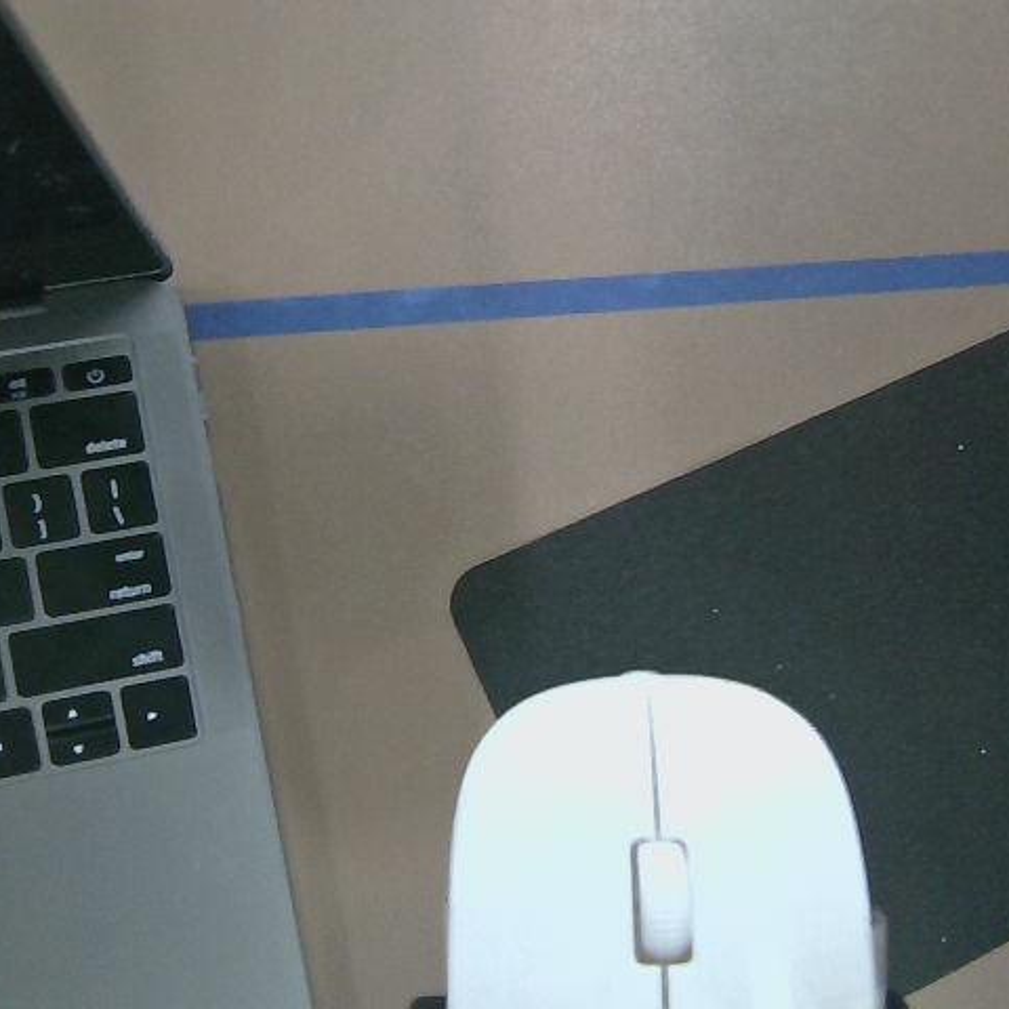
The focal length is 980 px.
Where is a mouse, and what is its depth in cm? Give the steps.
Position in the image: (659, 846)
Edges: (452, 839), (858, 839)
Size in the image = 858 - 452 = 406 px
Actual size ≈ 5.2 cm
Distance from the camera = focal length * actual size / size in the image = 980 * 5.2 / 406 = 12.6 cm
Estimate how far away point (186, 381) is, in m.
0.253
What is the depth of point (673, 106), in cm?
27.9
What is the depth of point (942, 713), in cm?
28.5
